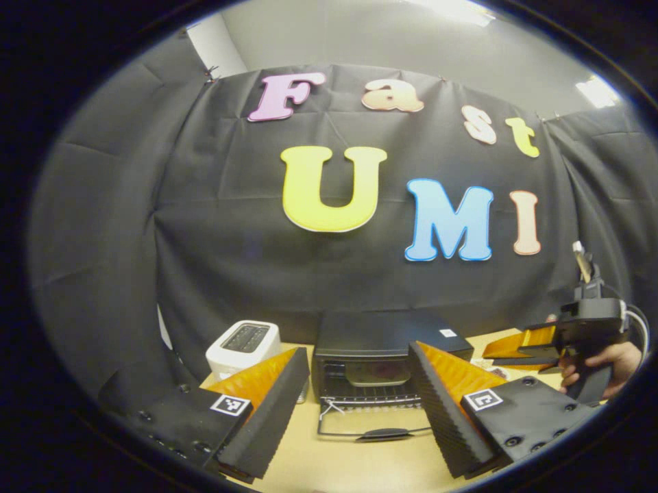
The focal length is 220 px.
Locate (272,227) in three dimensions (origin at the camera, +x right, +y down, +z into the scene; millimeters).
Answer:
(-184, -69, 693)

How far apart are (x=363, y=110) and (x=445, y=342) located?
921 millimetres

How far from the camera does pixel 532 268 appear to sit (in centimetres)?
65.6

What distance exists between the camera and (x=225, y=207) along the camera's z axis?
27.11 inches

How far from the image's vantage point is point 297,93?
715 millimetres

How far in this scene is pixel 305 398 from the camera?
0.427 metres

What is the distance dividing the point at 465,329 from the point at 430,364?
0.831 m

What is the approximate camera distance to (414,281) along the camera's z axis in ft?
2.275

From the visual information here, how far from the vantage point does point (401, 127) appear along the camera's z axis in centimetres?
69.7

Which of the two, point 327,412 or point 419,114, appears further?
point 419,114

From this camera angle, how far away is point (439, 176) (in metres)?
0.693

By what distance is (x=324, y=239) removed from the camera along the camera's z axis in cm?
69.1

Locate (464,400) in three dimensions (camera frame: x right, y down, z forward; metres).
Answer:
(0.052, 0.071, 0.054)

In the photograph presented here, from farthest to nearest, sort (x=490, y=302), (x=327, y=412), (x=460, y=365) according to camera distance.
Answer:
(x=490, y=302)
(x=327, y=412)
(x=460, y=365)

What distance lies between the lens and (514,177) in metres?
0.672

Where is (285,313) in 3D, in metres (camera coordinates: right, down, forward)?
(-0.156, 0.265, 0.721)

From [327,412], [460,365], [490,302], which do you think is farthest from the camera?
[490,302]

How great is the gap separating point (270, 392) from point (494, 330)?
102.6 cm

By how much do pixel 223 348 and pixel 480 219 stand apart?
0.931m

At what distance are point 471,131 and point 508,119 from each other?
385mm

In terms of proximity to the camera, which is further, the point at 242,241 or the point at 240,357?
the point at 242,241

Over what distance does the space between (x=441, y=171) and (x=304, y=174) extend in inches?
19.48
